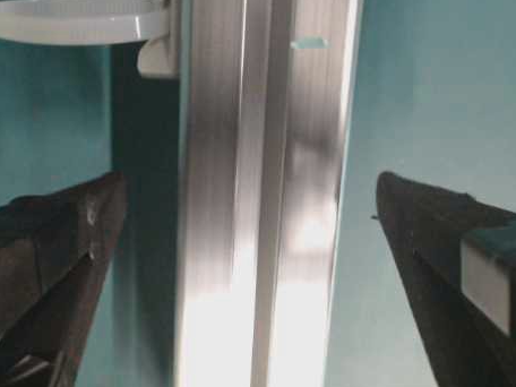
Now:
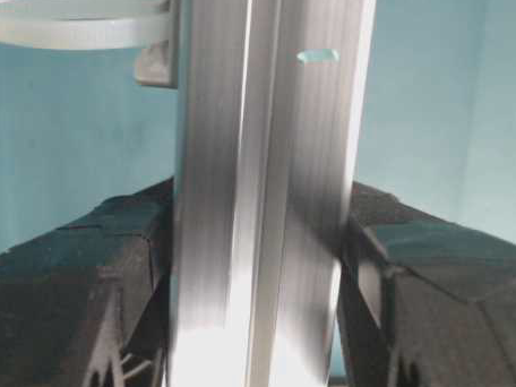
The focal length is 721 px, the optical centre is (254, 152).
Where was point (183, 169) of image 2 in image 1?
moved
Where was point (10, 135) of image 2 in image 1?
out of view
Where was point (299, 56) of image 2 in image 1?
moved
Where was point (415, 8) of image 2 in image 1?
out of view
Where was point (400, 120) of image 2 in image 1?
out of view
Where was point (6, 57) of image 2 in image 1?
out of view
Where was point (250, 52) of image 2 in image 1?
moved
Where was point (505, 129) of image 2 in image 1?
out of view
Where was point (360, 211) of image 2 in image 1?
on the gripper
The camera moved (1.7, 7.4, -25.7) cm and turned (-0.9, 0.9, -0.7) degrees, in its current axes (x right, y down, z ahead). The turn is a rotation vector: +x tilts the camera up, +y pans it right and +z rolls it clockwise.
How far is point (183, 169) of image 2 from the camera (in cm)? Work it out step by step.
Same point in image 1: it moved, so can't triangulate
Depth by eye ≈ 12.0 cm
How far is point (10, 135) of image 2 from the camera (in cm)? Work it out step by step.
Same point in image 1: out of view, so can't triangulate
Depth by eye ≈ 42.1 cm
